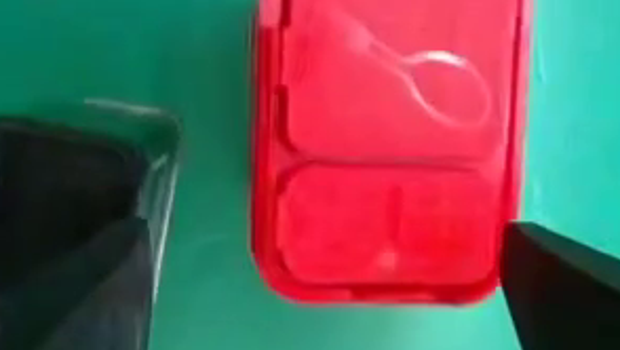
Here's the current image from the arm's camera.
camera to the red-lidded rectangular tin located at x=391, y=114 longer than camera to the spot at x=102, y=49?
no
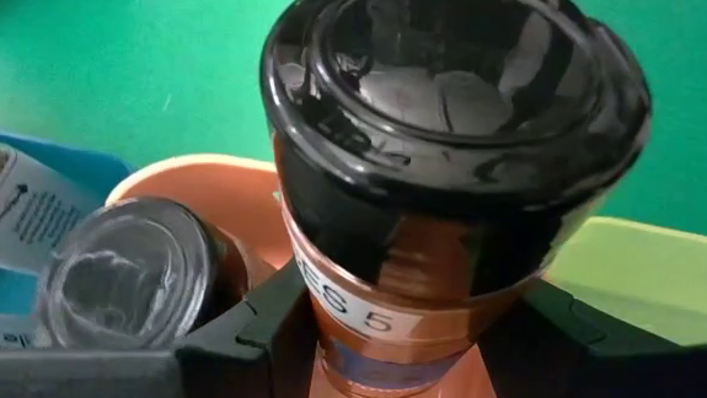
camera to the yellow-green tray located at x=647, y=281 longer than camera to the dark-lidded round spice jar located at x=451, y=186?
yes
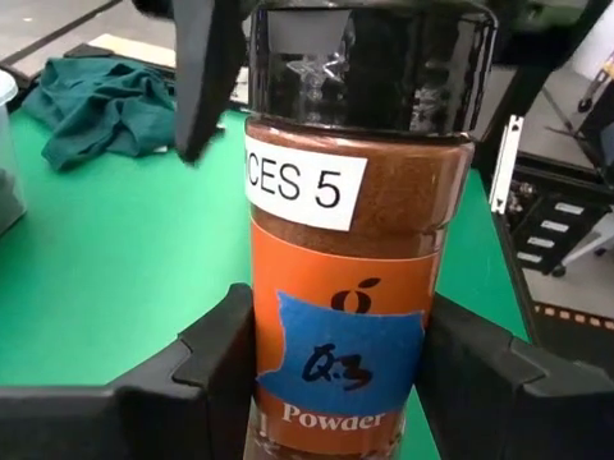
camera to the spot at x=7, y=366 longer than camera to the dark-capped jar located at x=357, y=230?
yes
